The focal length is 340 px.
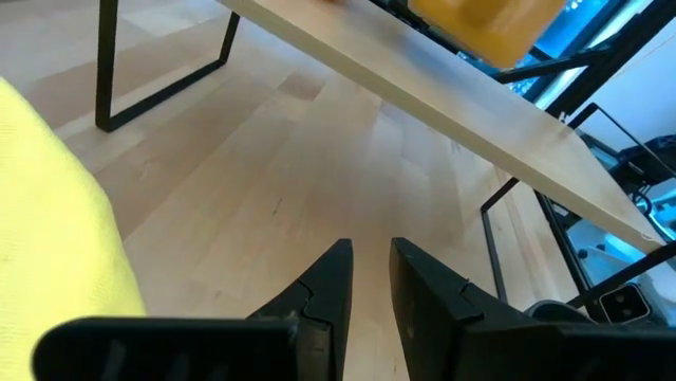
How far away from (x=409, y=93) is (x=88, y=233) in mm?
192

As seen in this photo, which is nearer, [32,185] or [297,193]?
[32,185]

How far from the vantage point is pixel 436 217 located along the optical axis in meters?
0.404

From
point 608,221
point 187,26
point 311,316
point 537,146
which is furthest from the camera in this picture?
point 187,26

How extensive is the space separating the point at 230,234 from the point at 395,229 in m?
0.169

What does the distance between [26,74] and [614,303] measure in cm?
62.8

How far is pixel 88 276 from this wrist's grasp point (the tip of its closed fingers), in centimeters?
14.1

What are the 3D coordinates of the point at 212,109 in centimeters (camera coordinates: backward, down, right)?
(-34.3, -8.5, -12.9)

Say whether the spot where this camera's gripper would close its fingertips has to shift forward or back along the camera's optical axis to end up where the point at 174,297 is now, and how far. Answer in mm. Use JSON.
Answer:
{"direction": "forward", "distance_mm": 94}

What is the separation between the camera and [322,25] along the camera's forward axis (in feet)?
0.718

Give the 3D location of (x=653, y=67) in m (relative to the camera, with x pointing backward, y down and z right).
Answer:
(-2.253, -0.842, 2.078)

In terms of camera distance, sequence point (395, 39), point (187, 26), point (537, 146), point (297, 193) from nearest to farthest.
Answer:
point (537, 146) → point (395, 39) → point (297, 193) → point (187, 26)

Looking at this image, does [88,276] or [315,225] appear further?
[315,225]

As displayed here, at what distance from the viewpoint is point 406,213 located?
38.1cm

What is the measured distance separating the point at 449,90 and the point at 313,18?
0.110m

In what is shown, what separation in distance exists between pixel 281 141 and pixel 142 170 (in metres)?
0.143

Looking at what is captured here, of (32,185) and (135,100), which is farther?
(135,100)

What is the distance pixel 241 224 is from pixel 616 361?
252mm

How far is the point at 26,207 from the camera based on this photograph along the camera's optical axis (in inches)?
6.60

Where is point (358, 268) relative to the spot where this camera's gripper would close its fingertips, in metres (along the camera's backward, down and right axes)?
(-0.181, 0.044, 0.005)

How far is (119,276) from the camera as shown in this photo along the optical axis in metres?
0.175

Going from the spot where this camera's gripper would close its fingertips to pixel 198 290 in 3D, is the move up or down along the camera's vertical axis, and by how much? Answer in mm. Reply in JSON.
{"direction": "down", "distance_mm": 41}

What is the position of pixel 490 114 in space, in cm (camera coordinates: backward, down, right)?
(-25.9, -6.0, 11.4)

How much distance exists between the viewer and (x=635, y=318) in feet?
1.236

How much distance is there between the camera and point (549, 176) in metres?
0.222

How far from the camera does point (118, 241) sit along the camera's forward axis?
0.619 ft

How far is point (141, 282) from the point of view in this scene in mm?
201
